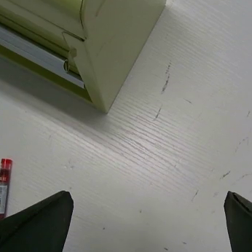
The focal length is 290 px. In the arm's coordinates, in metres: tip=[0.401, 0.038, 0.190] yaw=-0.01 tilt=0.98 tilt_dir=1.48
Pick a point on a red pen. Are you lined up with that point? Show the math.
Red pen: pixel (2, 188)
Where the gripper would land if it went straight down: (135, 194)
Error right in the picture ≈ -0.142 m
Error up in the picture ≈ 0.005 m
Picture right, in the arm's axes = (cos(yaw), sin(yaw)) = (cos(-0.01), sin(-0.01)) = (1.000, -0.010)
Picture up, in the arm's axes = (-sin(yaw), cos(yaw)) = (0.010, 1.000)
Move = error right × picture right + error up × picture up = -0.142 × (1.000, -0.010) + 0.005 × (0.010, 1.000) = (-0.142, 0.006) m
New position = tip + move = (0.401, 0.038) + (-0.142, 0.006) = (0.259, 0.044) m
Distance to move = √((-0.142)² + 0.006²) = 0.142 m
Lined up (within 0.02 m)? 0.142 ≥ 0.02, so no
